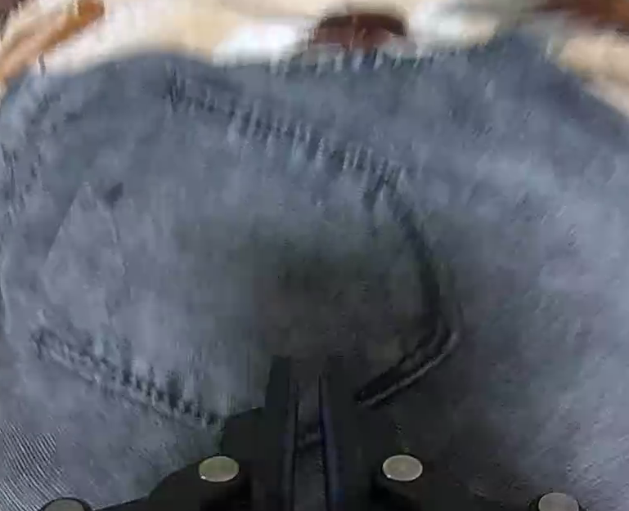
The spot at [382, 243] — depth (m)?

0.148

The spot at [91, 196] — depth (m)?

0.162

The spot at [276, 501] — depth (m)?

0.077

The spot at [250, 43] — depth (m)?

0.252

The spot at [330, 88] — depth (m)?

0.187

